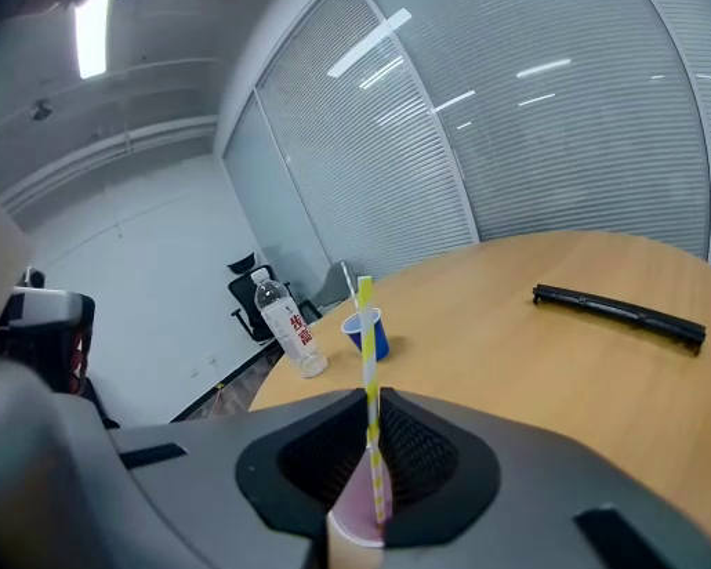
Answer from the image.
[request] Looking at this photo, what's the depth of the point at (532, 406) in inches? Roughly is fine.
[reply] about 6 inches
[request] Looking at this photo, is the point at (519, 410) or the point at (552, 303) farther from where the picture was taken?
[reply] the point at (552, 303)
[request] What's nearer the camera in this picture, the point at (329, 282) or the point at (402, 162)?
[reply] the point at (402, 162)
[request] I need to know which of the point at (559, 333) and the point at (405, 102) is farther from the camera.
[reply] the point at (405, 102)
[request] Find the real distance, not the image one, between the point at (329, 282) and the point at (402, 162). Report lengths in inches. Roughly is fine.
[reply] about 37 inches
